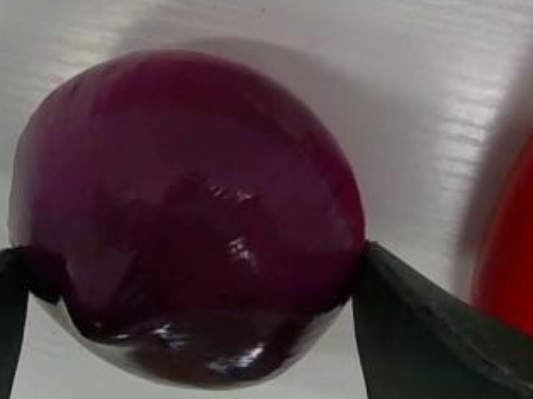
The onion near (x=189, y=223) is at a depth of 12.0 centimeters.
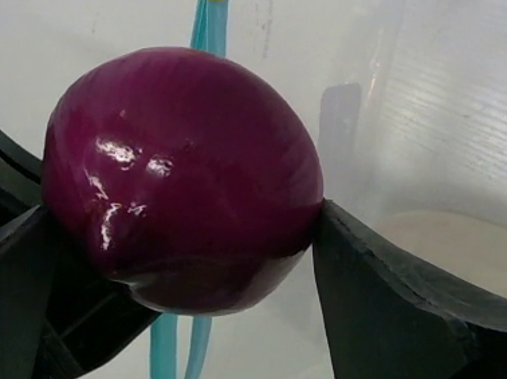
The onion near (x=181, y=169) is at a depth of 11.7 centimeters.
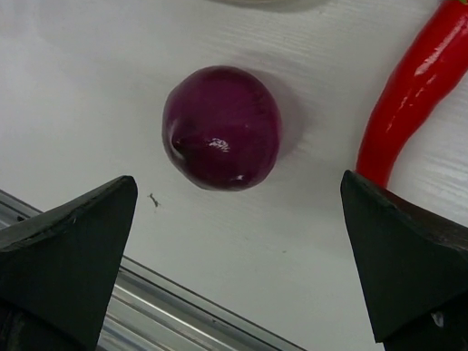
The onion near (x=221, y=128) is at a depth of 18.9 centimeters.
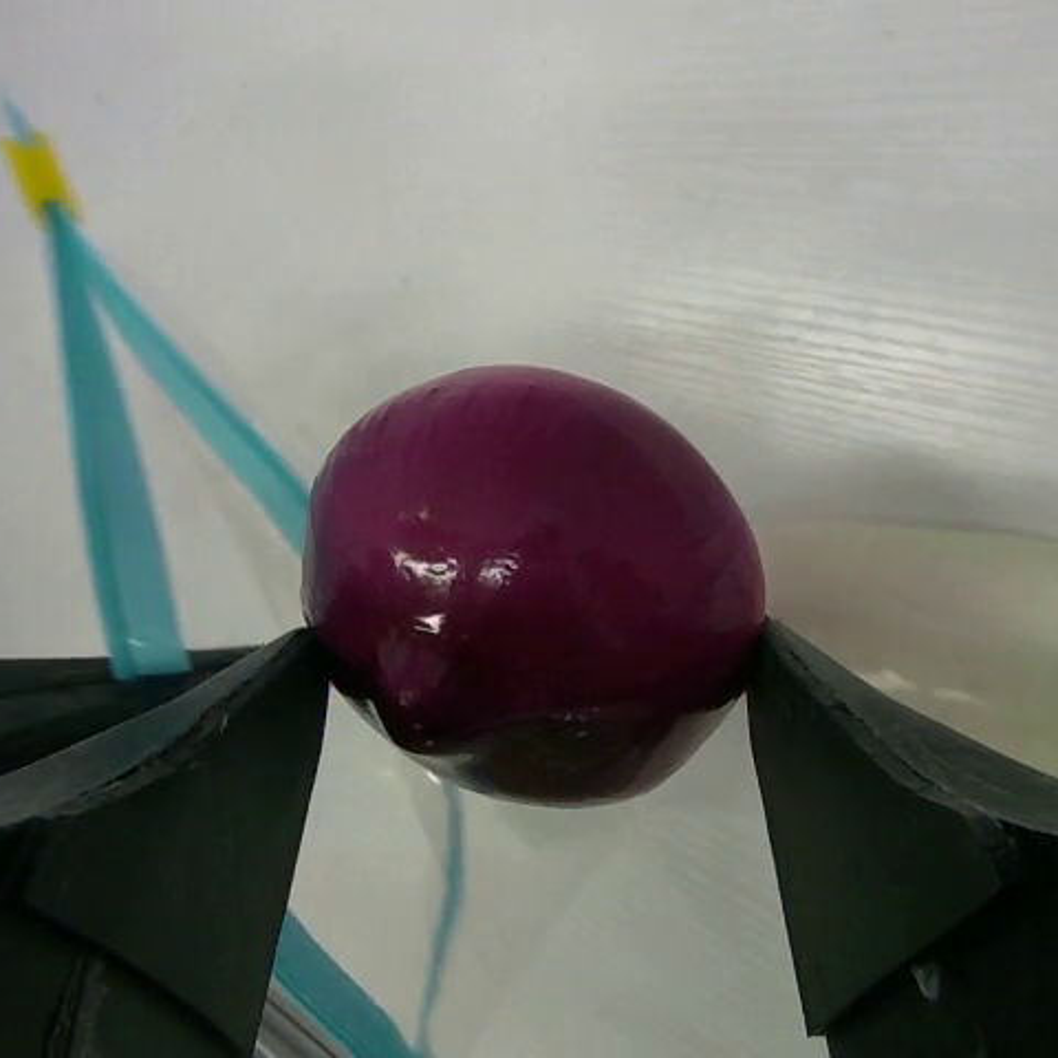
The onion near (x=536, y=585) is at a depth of 11.7 centimeters.
